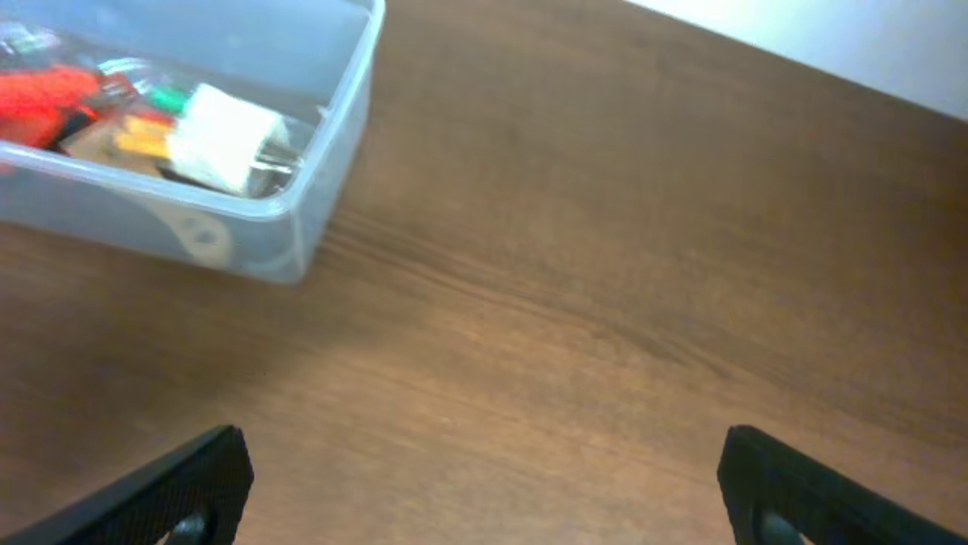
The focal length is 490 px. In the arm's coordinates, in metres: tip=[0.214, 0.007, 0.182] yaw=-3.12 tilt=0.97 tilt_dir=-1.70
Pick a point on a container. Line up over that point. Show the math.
Container: at (283, 52)
Spot straight below the gripper: (403, 518)
Gap right in the image: about -0.114 m
Gap up in the image: about 0.297 m
Image right, in the arm's axes = (cos(yaw), sin(yaw)) = (cos(-3.12), sin(-3.12)) = (-1.000, -0.022)
Image up, in the arm's axes = (-sin(yaw), cos(yaw)) = (0.022, -1.000)
Move = gap right * image right + gap up * image up = -0.114 * (-1.000, -0.022) + 0.297 * (0.022, -1.000) = (0.121, -0.294) m
Goal = tip + move = (0.214, 0.007) + (0.121, -0.294) = (0.335, -0.287) m
Distance to move = sqrt(0.121^2 + (-0.294)^2) = 0.318 m
Already lined up (within 0.02 m)? 0.318 >= 0.02, so no
